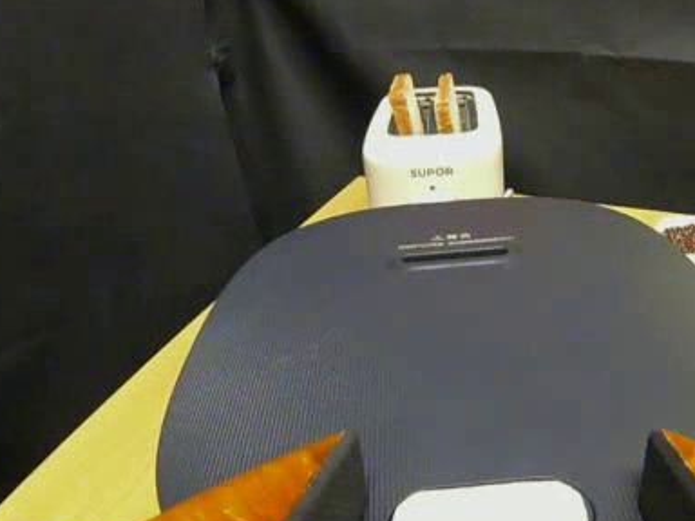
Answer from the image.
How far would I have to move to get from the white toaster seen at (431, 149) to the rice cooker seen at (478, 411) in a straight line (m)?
Looks like 0.365 meters.

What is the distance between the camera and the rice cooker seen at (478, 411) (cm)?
That's 16.5 centimeters.

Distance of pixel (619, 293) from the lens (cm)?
Estimated at 19.9 centimeters.

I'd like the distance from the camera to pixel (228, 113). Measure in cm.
It's roughly 93.5 centimeters from the lens.

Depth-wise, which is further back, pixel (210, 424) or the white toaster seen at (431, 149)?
It's the white toaster seen at (431, 149).

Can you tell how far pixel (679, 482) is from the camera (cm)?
The camera is 10.5 centimeters from pixel (679, 482).

